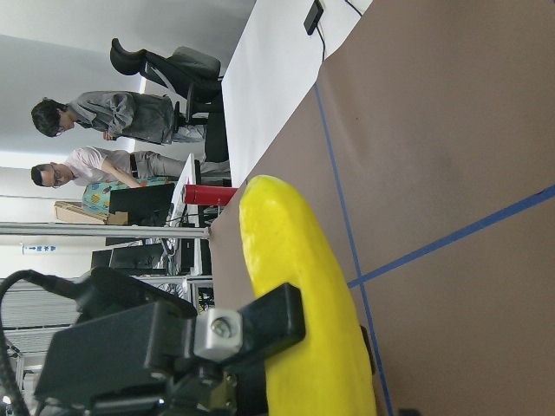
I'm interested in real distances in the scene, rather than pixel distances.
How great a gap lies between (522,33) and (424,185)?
197mm

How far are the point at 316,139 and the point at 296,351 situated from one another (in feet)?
2.156

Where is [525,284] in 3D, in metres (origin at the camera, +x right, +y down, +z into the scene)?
(0.246, 0.078, 0.396)

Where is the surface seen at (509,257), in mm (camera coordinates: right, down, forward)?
(239, 53, 412)

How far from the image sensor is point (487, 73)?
0.444m

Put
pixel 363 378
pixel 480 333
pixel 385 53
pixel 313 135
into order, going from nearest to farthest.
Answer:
1. pixel 363 378
2. pixel 480 333
3. pixel 385 53
4. pixel 313 135

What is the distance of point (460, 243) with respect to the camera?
46.7 cm

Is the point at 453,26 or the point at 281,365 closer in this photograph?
the point at 281,365

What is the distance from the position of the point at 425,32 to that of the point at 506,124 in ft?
0.611

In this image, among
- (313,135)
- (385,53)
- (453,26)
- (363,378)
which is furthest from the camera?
(313,135)

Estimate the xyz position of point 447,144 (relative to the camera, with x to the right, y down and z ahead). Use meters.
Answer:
(0.208, -0.077, 0.491)

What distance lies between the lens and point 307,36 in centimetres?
104.4

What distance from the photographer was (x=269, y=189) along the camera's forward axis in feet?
0.627

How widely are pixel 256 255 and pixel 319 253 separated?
3.3 centimetres

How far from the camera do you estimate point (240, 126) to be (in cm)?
147.4

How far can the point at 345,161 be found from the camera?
68.3cm

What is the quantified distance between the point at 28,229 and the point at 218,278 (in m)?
0.598

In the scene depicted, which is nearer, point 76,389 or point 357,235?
point 76,389

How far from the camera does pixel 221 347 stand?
0.140m

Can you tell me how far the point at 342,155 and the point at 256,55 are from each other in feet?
2.672

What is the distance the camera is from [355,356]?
0.475ft

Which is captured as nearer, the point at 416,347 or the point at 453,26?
the point at 453,26

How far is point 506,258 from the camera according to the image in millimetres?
416
